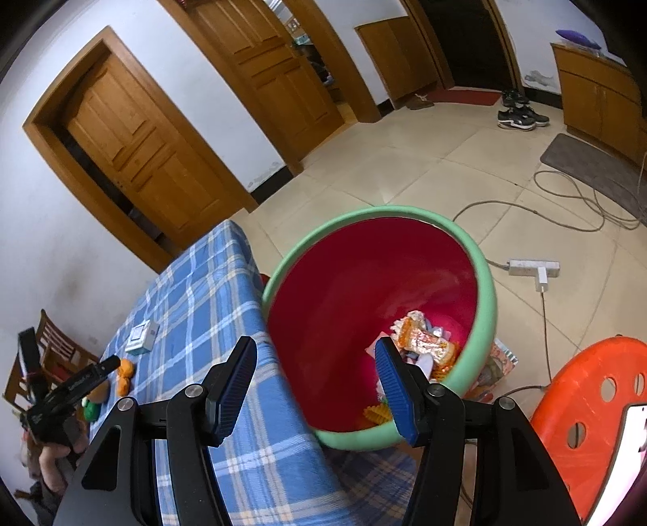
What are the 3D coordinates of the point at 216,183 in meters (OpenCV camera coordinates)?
(-0.819, -0.756, 1.799)

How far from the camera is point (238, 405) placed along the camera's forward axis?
0.253ft

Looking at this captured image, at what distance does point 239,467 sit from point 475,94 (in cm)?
262.4

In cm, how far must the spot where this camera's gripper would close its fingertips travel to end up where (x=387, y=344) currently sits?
4.1

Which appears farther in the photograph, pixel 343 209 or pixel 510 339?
pixel 343 209

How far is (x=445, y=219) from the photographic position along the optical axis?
0.204 metres

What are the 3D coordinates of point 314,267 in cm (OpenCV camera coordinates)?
(-0.4, -1.2, 31.7)

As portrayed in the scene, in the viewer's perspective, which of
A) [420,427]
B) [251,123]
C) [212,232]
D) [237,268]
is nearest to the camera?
[420,427]

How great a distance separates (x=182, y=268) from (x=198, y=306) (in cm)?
14.6

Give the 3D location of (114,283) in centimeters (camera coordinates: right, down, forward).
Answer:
(-168.9, 5.8, 156.7)

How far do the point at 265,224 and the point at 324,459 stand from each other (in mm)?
1581

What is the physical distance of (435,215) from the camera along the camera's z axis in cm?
21.3

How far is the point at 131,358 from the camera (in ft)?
1.121

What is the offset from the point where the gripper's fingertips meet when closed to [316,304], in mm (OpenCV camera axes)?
(-3, 2, 212)

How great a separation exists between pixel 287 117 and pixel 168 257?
1.587 meters

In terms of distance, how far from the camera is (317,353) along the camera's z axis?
0.351m

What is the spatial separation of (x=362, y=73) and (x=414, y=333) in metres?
2.178

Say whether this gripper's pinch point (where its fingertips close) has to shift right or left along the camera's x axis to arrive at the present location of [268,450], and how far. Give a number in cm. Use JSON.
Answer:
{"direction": "left", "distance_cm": 3.7}

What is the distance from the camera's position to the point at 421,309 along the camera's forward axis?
1.273 ft

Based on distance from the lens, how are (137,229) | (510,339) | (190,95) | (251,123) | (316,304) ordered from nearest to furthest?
(316,304) < (510,339) < (190,95) < (251,123) < (137,229)

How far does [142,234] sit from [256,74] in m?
1.606

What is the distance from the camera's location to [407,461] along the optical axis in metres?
0.180

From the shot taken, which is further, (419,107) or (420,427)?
(419,107)

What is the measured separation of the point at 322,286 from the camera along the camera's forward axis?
335mm

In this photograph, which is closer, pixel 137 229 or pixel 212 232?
pixel 212 232

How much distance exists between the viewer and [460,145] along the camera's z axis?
111.4cm

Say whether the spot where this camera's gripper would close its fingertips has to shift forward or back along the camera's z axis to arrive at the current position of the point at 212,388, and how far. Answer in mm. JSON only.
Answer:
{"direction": "back", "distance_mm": 59}
